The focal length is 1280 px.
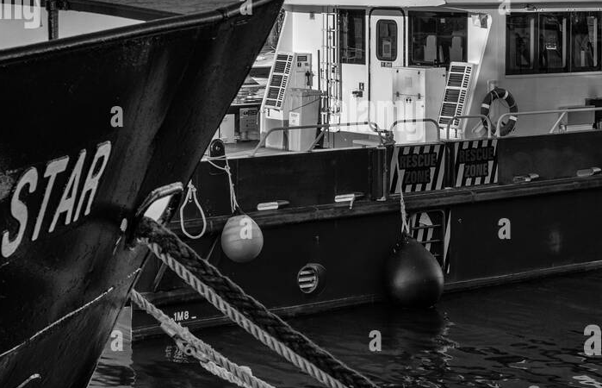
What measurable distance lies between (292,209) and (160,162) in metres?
6.05

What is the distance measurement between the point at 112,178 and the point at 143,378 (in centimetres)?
528

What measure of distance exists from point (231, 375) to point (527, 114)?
24.0ft

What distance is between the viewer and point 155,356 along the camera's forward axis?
36.3 ft

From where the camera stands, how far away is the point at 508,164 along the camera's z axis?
13.2 m

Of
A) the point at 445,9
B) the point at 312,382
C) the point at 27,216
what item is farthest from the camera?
the point at 445,9

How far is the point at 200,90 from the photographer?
19.1 feet

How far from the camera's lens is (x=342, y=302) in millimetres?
12338

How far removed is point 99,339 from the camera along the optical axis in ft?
20.7

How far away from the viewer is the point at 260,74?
2607 cm

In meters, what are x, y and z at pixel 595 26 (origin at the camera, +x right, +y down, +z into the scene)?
(3.40, -1.94, 14.54)

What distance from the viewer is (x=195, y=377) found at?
10.5 m

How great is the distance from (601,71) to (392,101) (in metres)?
2.49

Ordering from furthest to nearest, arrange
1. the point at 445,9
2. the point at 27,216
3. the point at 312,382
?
the point at 445,9, the point at 312,382, the point at 27,216

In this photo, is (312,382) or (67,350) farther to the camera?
(312,382)

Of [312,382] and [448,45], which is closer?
[312,382]

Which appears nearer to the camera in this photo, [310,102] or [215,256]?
[215,256]

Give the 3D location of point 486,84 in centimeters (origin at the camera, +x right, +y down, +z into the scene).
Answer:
(202, -119, 1379)

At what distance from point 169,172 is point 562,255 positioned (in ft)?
28.0

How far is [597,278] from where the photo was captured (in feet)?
45.0

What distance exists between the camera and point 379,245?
12488 millimetres

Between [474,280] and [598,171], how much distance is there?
6.34 ft

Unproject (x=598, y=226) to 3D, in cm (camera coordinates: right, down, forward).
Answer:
(327, 36, 1392)
